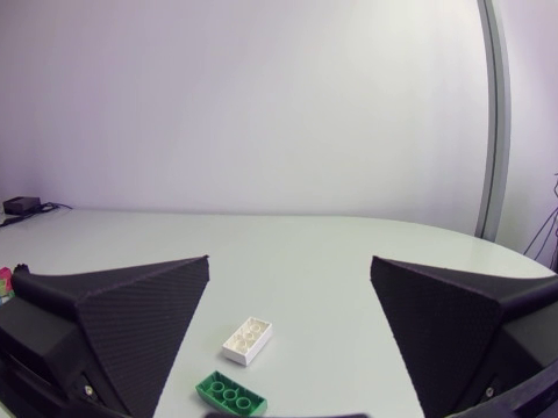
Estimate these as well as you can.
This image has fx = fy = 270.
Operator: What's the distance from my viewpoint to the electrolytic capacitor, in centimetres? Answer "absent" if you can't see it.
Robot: absent
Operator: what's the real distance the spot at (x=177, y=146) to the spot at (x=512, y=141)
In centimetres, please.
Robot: Around 123.8 cm
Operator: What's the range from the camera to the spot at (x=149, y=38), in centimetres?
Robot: Around 66.1 cm
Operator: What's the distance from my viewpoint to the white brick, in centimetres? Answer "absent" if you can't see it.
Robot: Around 28.0 cm
